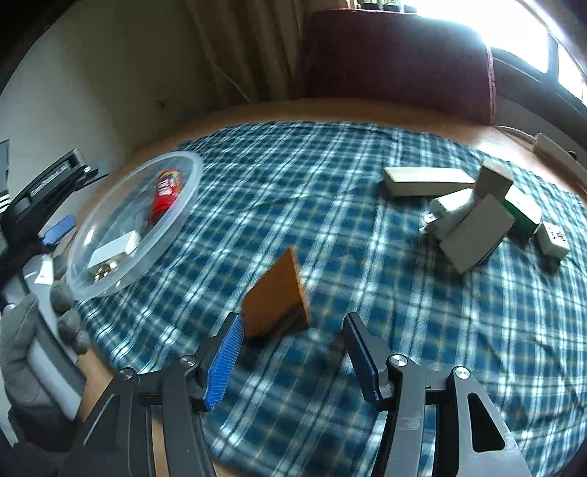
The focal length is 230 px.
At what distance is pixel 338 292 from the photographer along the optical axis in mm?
138

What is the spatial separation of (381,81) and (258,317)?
1.709ft

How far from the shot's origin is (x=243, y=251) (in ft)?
0.56

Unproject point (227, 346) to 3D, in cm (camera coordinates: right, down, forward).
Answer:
(-3.1, 4.1, 9.4)

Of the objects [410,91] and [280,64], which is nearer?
[410,91]

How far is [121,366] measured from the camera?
126mm

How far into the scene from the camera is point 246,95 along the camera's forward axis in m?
0.59

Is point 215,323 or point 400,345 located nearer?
point 400,345

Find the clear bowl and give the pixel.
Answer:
[191,184]

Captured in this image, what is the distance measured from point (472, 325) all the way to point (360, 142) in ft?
0.76

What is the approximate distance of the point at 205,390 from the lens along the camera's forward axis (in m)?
0.06

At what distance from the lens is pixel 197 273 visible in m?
0.17

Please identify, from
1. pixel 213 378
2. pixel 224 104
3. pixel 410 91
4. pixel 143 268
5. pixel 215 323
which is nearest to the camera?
pixel 213 378

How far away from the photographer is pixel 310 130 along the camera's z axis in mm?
281

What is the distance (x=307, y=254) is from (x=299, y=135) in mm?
203

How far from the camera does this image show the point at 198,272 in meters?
0.17

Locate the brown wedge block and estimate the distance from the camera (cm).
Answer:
(277, 297), 11.5 cm

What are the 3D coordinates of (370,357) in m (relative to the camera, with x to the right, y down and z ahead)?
(0.029, 0.039, 0.078)

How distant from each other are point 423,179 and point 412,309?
4.41 inches

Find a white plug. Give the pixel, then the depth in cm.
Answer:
(446, 211), 12.8 cm

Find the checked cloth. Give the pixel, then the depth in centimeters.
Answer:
(330, 176), 20.7 centimeters
